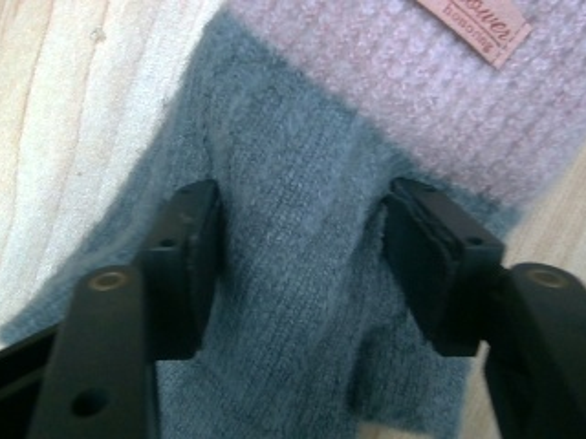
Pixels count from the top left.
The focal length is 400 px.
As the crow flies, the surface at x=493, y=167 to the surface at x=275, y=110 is 54 mm.
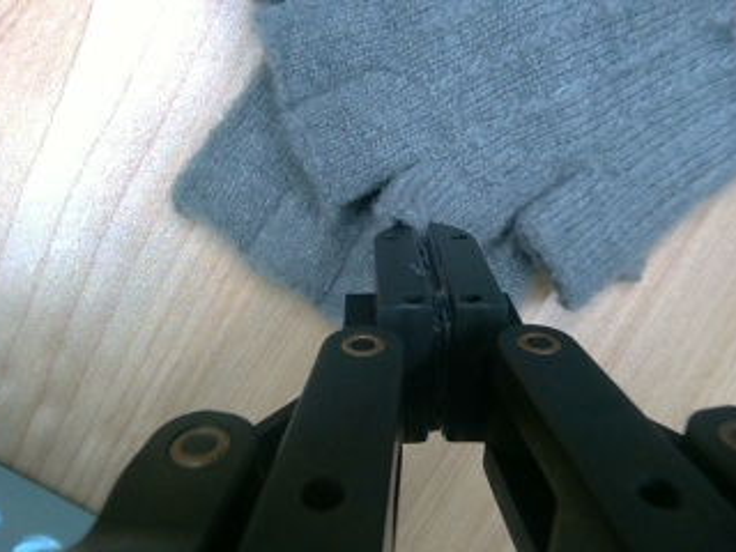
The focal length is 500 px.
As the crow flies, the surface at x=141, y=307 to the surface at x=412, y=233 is 71 mm.
